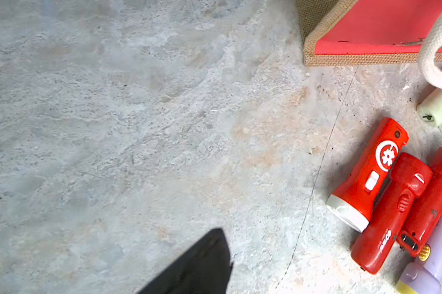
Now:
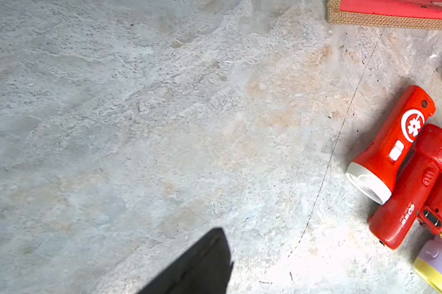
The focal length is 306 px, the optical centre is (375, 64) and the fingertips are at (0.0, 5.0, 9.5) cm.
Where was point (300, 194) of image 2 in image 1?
[285, 228]
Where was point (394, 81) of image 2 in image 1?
[369, 114]
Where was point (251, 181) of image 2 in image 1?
[238, 219]
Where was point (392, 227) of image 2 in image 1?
[371, 254]
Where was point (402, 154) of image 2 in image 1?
[378, 183]
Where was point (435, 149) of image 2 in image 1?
[408, 176]
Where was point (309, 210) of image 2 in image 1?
[294, 242]
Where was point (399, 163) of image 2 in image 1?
[375, 192]
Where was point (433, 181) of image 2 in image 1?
[408, 206]
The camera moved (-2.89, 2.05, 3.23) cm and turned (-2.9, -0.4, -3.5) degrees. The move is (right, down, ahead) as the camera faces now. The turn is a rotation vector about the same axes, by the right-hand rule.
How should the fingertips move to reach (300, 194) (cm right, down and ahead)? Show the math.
In image 1: (285, 228)
Lens distortion: small
With the camera's turn undone = (285, 228) rotated by (2.9, 0.4, 3.5) degrees = (280, 203)
Shift in x = 280 - 300 = -20 px
Pixels from centre = 280 - 375 = -95 px
Depth = (focal length · move right - pixels from centre · move ahead) / shift = (306 · (-2.89) - (-95) · 3.23) / (-20) = (-884.34 - (-306.85)) / (-20) = -577.49 / (-20) = 28.9 cm
Right of the camera ≈ -7.0 cm
Down from the camera ≈ 11.5 cm
From the fingertips = (right, down, depth) - fingertips = (-7.0, 11.5, 28.9) - (0.0, 5.0, 9.5) = (-7.0, 6.5, 19.4) cm
Is that point where the fingertips would close? no
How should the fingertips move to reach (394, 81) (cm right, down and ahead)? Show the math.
In image 1: (369, 114)
Lens distortion: small
With the camera's turn undone = (369, 114) rotated by (2.9, 0.4, 3.5) degrees = (369, 98)
Shift in x = 369 - 394 = -25 px
Pixels from centre = 369 - 375 = -6 px
Depth = (focal length · move right - pixels from centre · move ahead) / shift = (306 · (-2.89) - (-6) · 3.23) / (-25) = (-884.34 - (-19.38)) / (-25) = -864.96 / (-25) = 34.6 cm
Right of the camera = (x - centre x) · depth / focal length = (394 - 375) · 34.6 / 306 = 2.1 cm
Down from the camera = (y - centre y) · depth / focal length = (81 - 64) · 34.6 / 306 = 1.9 cm
From the fingertips = (right, down, depth) - fingertips = (2.1, 1.9, 34.6) - (0.0, 5.0, 9.5) = (2.1, -3.1, 25.1) cm
Is that point where the fingertips would close? no
